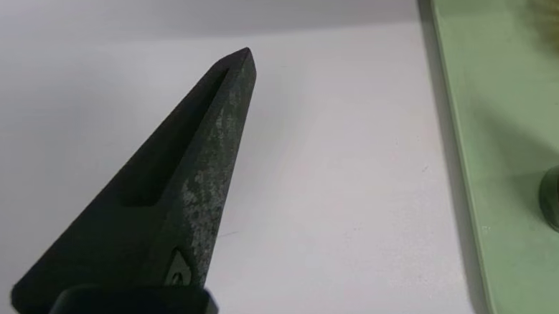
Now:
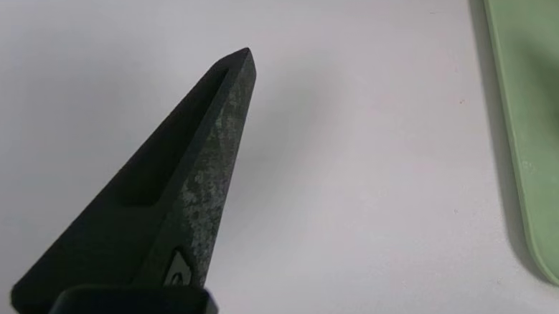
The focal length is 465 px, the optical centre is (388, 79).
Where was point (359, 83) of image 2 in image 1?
[326, 154]
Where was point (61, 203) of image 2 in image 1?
hidden
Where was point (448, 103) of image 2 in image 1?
[411, 171]
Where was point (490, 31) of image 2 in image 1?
[449, 100]
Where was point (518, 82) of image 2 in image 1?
[477, 148]
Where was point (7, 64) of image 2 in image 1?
out of view
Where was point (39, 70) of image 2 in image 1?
[11, 152]
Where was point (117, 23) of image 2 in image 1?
[90, 102]
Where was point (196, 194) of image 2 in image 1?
on the gripper
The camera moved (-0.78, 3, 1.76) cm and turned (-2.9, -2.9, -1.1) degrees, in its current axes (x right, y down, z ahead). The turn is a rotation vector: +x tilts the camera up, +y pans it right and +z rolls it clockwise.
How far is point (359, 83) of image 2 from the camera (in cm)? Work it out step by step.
Same point in image 1: (326, 154)
Lens distortion: small
Corrected for the turn = (326, 154) rotated by (2.9, 2.9, 1.1) degrees = (349, 129)
Shift in y = 129 - 83 = 46 px
Pixels from centre = 129 - 79 = 50 px
Depth = (focal length * move down - pixels from centre * move ahead) / shift = (465 * 3 - 50 * 1.76) / 46 = (1395 - 88) / 46 = 1307 / 46 = 28.4 cm
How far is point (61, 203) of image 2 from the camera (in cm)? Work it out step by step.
Same point in image 1: hidden, so can't triangulate
Depth by eye ~ 24.2 cm
